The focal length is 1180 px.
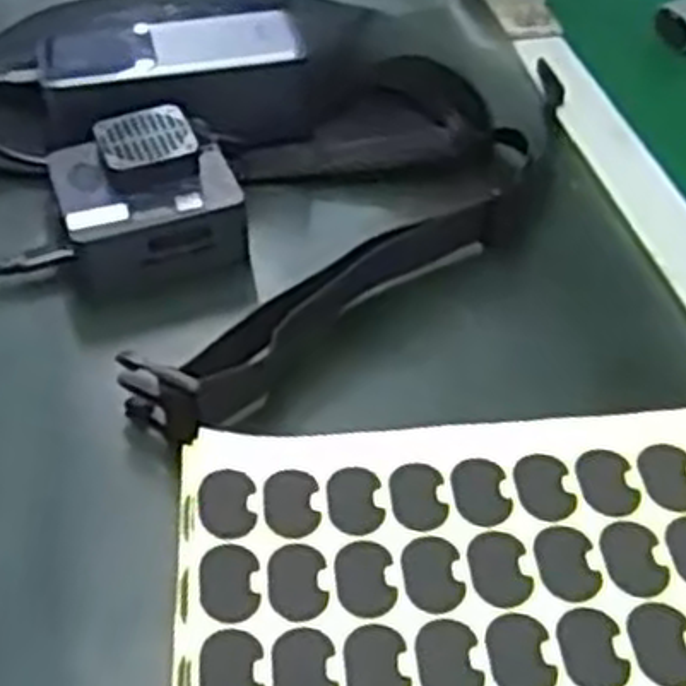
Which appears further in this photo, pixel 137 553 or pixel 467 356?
pixel 467 356

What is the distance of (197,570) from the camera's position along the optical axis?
0.393 m

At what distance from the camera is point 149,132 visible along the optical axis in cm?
52.8

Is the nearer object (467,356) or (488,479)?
(488,479)

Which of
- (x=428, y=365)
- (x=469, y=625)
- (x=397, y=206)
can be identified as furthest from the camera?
(x=397, y=206)

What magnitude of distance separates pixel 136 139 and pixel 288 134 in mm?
91

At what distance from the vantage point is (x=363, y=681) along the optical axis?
1.190 ft

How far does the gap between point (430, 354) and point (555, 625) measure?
0.137 metres

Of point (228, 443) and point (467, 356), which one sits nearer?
point (228, 443)

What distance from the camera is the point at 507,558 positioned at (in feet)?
1.298

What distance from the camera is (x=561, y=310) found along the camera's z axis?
19.80 inches

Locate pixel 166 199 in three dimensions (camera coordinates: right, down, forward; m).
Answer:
(-0.078, -0.064, 0.517)

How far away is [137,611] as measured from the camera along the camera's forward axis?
0.382 meters

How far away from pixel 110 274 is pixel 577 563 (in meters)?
0.243

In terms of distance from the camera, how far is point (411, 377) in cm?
46.6

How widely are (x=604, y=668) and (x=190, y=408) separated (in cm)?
16.8

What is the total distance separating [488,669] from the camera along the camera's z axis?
1.198 feet

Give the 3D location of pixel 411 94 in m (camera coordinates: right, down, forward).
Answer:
(0.034, -0.124, 0.582)

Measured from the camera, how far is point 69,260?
1.702ft

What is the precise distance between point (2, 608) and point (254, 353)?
13.1cm

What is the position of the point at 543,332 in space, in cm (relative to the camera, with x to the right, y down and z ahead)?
(8.3, -0.5, 49.0)

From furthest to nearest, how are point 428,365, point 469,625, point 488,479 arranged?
point 428,365 > point 488,479 > point 469,625

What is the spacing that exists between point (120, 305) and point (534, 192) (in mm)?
200
